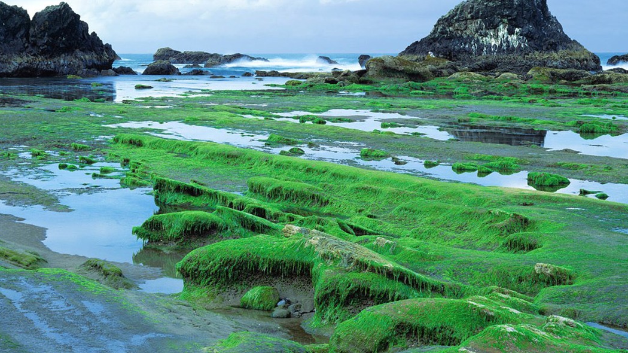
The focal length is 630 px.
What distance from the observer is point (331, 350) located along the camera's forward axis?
8066 millimetres

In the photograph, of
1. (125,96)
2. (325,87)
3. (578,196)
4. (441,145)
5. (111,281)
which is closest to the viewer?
(111,281)

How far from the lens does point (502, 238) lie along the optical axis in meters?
13.5

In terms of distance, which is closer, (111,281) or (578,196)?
(111,281)

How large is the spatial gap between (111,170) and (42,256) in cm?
973

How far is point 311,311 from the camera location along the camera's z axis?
10115mm

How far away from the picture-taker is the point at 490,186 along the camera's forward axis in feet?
58.5

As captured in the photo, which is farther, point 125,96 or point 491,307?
point 125,96

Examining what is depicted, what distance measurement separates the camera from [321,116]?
136 ft

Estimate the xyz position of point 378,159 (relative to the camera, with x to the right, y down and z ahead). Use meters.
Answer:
(2.48, -0.66, 24.38)

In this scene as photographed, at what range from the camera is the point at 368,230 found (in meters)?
14.6

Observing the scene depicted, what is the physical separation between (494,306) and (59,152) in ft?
69.9

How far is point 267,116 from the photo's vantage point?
40.9m

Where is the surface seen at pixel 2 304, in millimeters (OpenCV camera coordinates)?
(-4186, 1718, 8529)

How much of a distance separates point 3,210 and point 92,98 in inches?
1560

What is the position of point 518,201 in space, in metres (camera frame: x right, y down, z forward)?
(5.27, 0.64, 16.30)

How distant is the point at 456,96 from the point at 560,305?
52929 millimetres

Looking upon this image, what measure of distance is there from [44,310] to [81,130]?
2508 cm

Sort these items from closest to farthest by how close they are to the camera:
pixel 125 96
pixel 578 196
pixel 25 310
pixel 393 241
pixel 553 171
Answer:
pixel 25 310
pixel 393 241
pixel 578 196
pixel 553 171
pixel 125 96

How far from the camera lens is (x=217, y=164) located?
74.7ft

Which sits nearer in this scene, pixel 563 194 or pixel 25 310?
pixel 25 310

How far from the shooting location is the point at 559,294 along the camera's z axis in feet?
33.7

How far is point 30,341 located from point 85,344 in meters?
0.61
